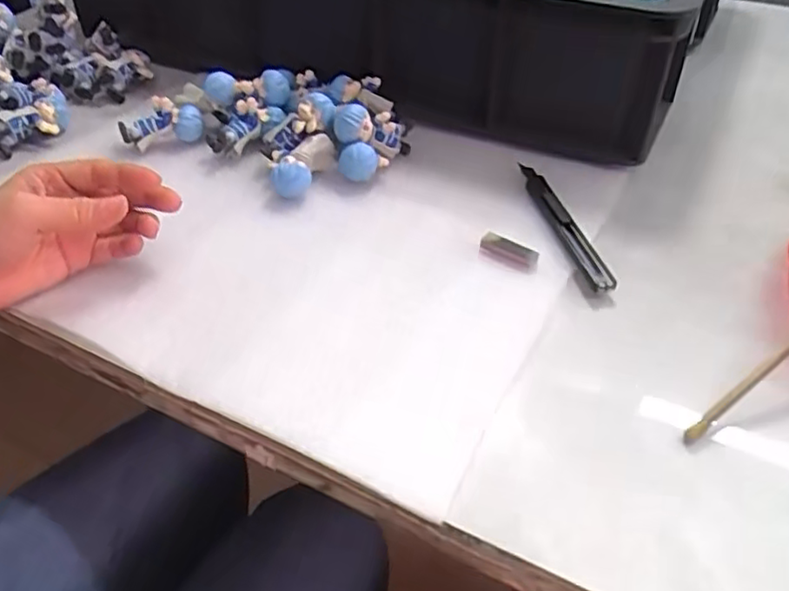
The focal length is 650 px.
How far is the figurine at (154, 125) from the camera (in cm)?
50.9
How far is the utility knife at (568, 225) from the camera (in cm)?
42.9
